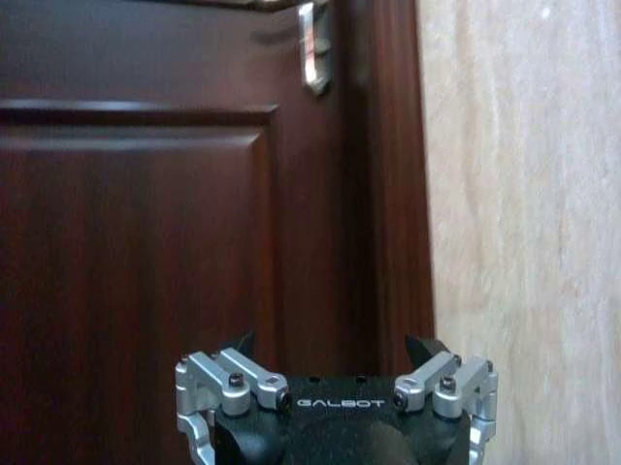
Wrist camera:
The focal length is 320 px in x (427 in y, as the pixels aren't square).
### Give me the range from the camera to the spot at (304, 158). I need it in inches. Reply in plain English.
From the lens, the spot at (304, 158) is about 20.4 in away.

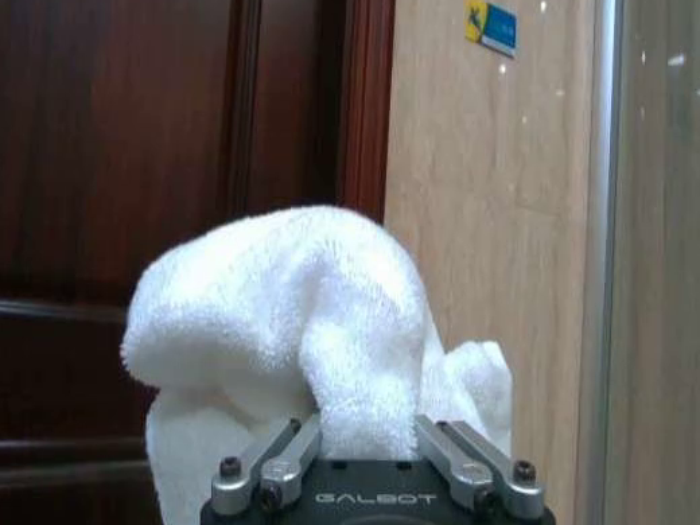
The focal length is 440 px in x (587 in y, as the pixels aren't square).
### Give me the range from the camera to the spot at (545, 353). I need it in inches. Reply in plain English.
From the lens, the spot at (545, 353) is about 33.8 in away.

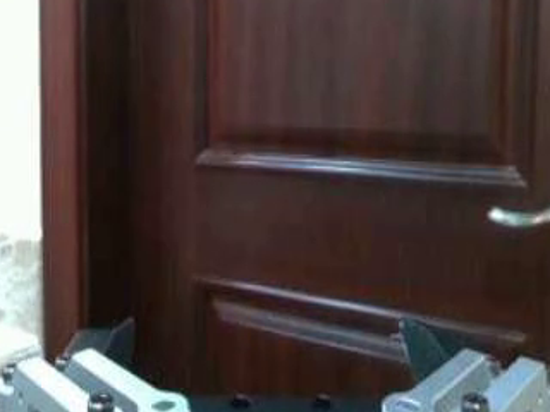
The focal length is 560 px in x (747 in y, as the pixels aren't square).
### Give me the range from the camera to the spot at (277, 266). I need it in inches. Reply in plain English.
From the lens, the spot at (277, 266) is about 29.9 in away.

